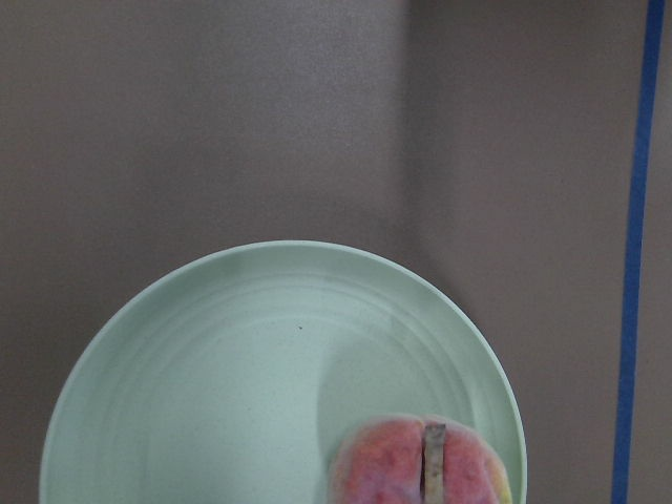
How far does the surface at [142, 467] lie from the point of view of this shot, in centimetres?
It's about 23.8 centimetres away.
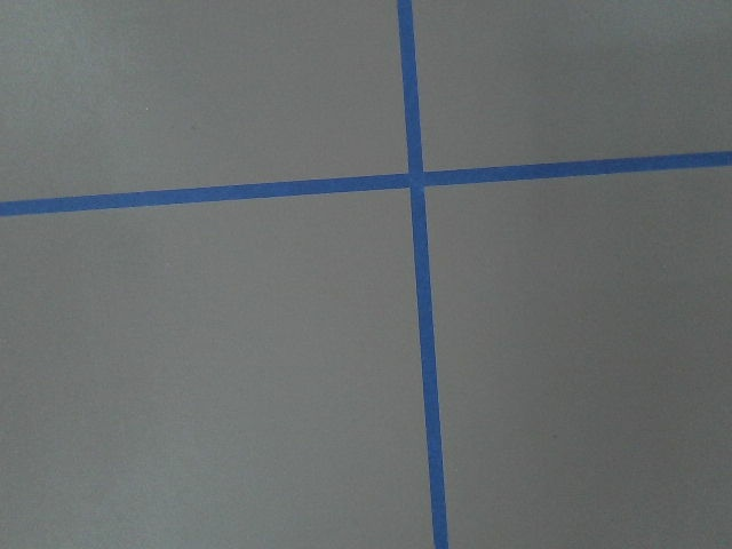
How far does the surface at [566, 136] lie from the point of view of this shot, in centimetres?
It's about 36.5 centimetres away.
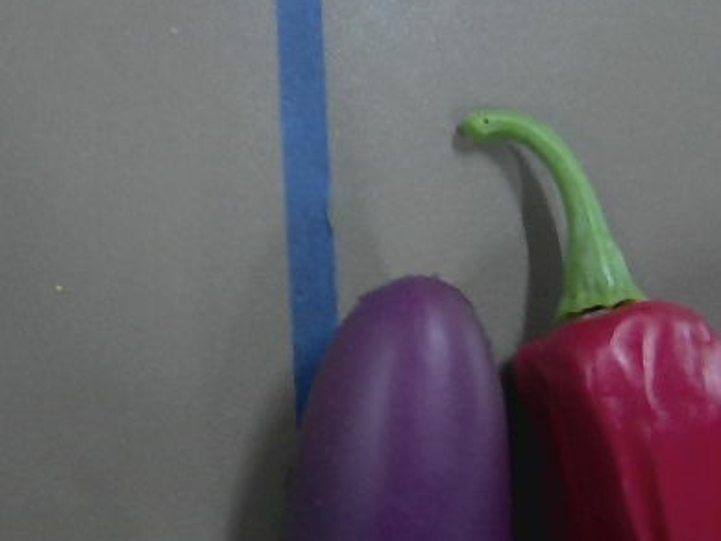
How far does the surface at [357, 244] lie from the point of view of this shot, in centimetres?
It's about 18.1 centimetres away.
